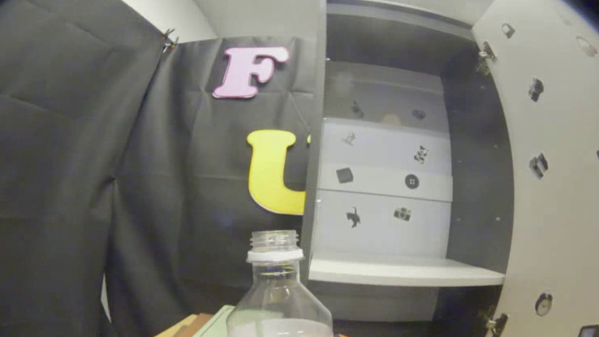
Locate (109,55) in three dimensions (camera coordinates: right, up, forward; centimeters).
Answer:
(-75.3, 58.5, 76.8)

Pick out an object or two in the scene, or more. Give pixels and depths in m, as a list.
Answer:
- cabinet (405, 158): 0.686 m

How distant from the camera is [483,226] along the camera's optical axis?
45.5 centimetres

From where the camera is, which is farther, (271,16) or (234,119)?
(271,16)

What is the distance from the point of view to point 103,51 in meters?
0.727

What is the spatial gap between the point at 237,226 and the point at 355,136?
0.506 m

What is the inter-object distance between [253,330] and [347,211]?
22.96 inches

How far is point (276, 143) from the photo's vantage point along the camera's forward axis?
92.0cm

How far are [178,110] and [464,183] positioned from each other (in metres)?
1.066

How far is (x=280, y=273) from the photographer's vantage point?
11.7 centimetres

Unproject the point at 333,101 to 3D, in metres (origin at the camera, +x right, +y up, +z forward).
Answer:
(0.105, 0.230, 0.758)

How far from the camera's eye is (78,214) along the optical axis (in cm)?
64.3

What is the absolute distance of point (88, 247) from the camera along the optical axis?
65.6 cm

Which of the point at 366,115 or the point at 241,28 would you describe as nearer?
the point at 366,115

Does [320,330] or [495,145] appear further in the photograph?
[495,145]

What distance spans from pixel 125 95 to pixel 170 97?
0.204m

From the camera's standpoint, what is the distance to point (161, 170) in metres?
0.872

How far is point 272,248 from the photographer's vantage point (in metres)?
0.119
